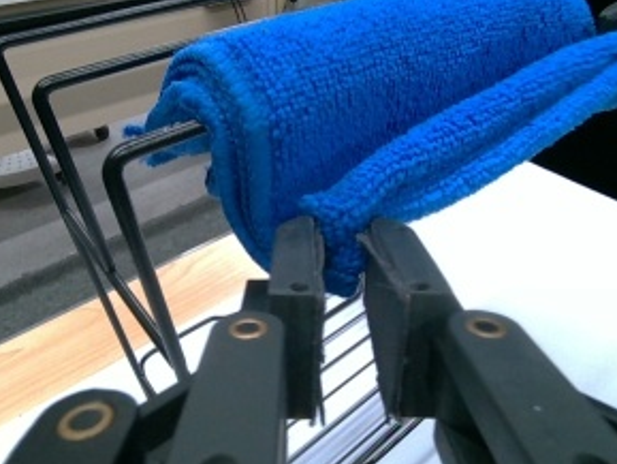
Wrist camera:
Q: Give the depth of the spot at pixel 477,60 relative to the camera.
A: about 148 mm
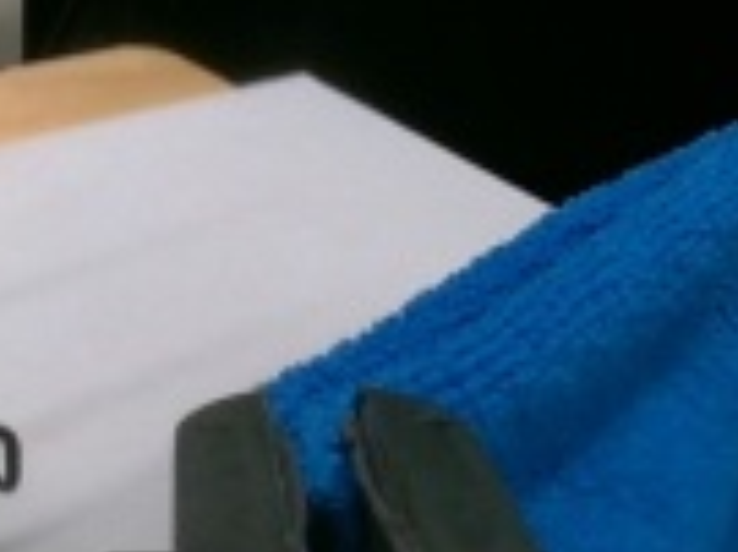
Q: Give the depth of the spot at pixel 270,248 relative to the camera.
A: about 443 mm
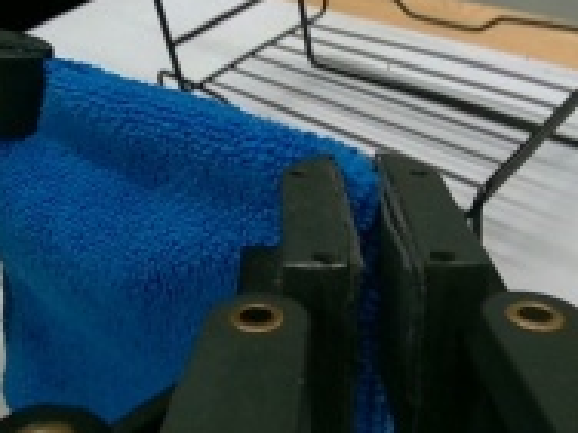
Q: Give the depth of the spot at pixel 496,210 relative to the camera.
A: about 322 mm
